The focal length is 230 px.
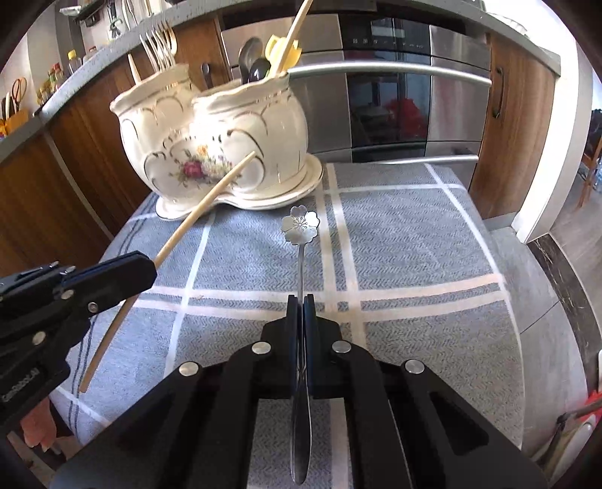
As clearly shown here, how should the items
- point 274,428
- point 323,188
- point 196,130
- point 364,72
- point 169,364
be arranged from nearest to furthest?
point 274,428
point 169,364
point 196,130
point 323,188
point 364,72

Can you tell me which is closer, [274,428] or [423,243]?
[274,428]

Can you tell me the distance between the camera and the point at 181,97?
0.142 meters

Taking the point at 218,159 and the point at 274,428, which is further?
the point at 218,159

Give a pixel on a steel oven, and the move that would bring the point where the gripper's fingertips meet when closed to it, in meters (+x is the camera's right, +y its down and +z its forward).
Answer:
[395, 94], offset (0.192, -0.339, 0.228)

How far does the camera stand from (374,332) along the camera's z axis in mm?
127

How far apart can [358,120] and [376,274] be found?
14.66 inches

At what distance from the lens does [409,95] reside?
35.8cm

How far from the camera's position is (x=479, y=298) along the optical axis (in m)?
0.121

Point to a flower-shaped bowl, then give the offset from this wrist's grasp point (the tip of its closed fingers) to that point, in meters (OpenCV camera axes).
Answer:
(301, 224), offset (0.001, -0.051, 0.022)

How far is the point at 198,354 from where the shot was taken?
13.3 centimetres

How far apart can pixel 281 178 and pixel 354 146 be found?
1.090 ft

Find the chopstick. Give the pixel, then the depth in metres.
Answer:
(205, 205), 0.125 metres

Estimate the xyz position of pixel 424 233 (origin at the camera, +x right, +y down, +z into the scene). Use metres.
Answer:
(0.102, -0.010, 0.167)

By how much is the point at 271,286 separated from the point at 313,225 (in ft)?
0.169

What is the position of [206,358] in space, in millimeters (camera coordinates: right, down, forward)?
(-60, 74, 131)

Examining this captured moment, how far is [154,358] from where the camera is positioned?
0.132 meters

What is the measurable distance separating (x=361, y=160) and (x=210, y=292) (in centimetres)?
43.1

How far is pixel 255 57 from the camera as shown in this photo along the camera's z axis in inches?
6.20

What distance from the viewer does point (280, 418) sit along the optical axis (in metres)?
0.101
